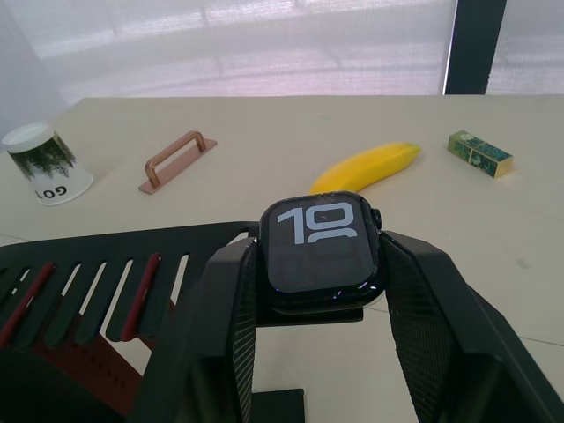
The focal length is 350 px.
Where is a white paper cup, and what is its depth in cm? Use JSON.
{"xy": [40, 162], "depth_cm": 44.4}
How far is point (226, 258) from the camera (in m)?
0.082
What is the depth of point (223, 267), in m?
0.078
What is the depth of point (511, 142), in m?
0.440
